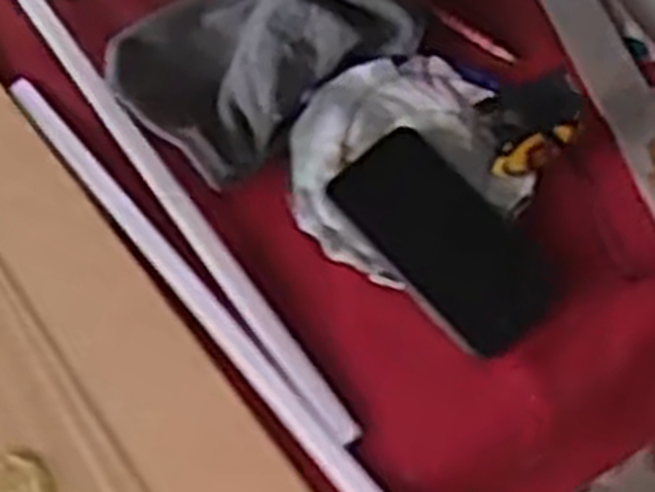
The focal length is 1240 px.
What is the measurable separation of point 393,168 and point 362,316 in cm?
9.8

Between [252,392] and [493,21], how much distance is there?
0.302 metres

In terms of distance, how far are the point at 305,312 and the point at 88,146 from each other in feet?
0.614

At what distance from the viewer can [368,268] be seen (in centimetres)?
77.8

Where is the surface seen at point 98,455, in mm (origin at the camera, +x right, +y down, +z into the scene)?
(-128, 116, 730)

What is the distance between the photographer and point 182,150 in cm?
80.1

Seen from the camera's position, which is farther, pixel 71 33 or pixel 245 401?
pixel 71 33

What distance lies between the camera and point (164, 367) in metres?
0.754

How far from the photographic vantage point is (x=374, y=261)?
30.59 inches

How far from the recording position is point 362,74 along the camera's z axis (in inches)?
32.43

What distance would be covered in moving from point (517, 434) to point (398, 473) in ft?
0.245

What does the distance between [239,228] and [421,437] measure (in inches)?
6.87

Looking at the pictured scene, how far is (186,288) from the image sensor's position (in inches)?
30.74

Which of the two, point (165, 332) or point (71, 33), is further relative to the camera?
point (71, 33)

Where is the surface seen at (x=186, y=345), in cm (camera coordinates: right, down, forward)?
(-8.3, 5.8, 75.8)

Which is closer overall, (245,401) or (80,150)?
(245,401)

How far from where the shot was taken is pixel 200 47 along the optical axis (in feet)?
2.821

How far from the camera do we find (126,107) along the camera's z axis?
829 mm

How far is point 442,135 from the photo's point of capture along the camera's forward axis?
2.653 feet

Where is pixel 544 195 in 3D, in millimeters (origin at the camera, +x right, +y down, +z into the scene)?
(136, -31, 777)

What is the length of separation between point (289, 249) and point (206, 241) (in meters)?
0.053
